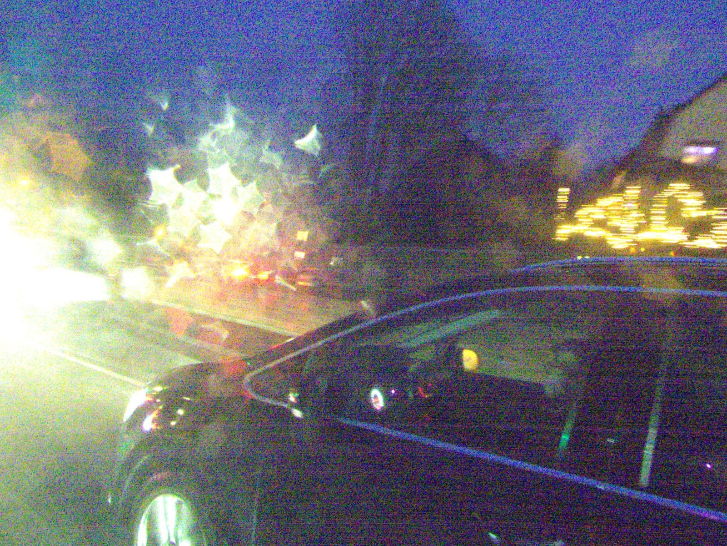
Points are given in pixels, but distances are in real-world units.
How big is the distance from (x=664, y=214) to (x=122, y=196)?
21765 mm

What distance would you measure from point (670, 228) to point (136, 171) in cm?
2176

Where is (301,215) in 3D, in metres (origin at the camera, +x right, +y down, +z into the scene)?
(-9.07, -7.93, 64.91)

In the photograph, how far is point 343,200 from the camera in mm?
26205

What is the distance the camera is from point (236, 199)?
45008mm

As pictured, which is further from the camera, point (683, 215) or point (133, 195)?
point (133, 195)

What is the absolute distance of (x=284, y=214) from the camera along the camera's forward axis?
63.1 meters

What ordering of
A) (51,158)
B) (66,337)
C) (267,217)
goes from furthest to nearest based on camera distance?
1. (267,217)
2. (51,158)
3. (66,337)

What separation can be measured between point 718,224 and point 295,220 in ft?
176

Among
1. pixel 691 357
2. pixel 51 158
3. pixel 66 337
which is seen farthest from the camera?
pixel 51 158

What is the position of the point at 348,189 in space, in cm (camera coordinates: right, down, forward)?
(-104, -513, 2903)

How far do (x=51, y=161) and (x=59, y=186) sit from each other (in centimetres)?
111

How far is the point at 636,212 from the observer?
514 inches

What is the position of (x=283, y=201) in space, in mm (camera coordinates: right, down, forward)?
(-11324, -9687, 62999)

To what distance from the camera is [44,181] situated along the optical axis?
19.7 metres

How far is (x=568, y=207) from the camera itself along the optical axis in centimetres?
1462

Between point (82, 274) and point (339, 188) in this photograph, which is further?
point (339, 188)

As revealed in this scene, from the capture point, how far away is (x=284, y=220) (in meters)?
63.0

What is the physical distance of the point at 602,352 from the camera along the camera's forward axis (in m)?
1.50

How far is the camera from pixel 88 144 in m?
20.6

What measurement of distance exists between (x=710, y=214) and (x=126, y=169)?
2291 centimetres

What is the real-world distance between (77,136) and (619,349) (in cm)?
2421

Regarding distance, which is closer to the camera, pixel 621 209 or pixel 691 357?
pixel 691 357
